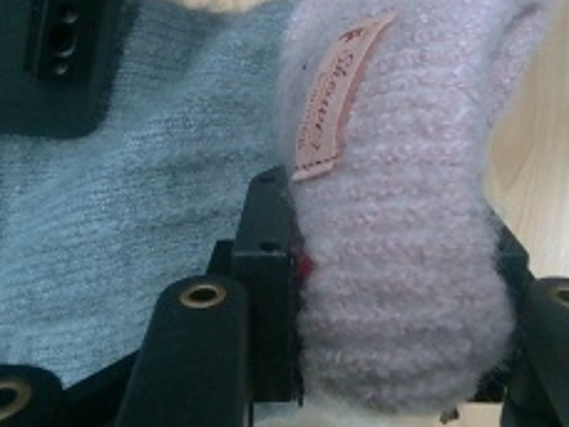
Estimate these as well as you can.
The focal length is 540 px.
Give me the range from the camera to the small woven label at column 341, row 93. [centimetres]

8.6 cm

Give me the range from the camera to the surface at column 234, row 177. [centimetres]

11.5 cm

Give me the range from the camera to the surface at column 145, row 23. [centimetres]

14.7 cm

